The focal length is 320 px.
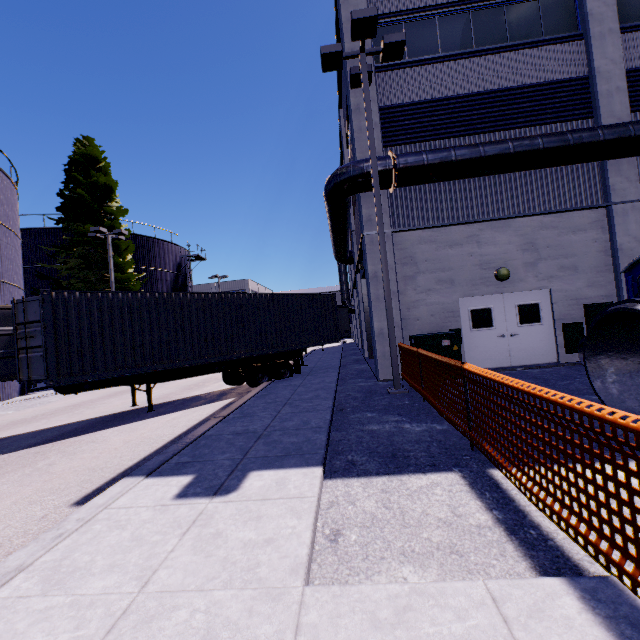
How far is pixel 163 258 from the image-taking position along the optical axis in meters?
31.2

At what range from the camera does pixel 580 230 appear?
10.6m

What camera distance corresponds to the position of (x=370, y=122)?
924 cm

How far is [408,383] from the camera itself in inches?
366

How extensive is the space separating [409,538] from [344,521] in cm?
67

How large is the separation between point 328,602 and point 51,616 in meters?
1.97

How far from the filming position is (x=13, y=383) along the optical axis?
54.5 ft

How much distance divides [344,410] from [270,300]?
6.67m

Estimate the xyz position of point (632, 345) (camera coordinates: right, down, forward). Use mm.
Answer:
(5573, 455, 5707)

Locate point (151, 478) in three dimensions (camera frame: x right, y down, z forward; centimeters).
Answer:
(-235, 221, 446)

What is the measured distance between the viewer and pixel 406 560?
2.66 metres

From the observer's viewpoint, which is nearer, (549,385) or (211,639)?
(211,639)

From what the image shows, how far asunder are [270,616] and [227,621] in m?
0.28

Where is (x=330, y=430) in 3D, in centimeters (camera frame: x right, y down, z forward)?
(20, 213, 617)

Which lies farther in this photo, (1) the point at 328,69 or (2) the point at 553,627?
(1) the point at 328,69

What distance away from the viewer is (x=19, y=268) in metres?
18.6

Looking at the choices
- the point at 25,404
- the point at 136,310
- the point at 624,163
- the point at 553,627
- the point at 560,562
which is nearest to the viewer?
the point at 553,627

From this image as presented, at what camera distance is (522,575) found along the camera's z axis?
7.85 feet

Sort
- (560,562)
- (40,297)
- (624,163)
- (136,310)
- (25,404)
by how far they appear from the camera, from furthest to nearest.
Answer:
(25,404) → (624,163) → (136,310) → (40,297) → (560,562)

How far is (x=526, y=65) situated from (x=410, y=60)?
390 centimetres

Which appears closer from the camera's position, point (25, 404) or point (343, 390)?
point (343, 390)

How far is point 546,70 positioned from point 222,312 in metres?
13.9

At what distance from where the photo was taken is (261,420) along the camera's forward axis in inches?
273
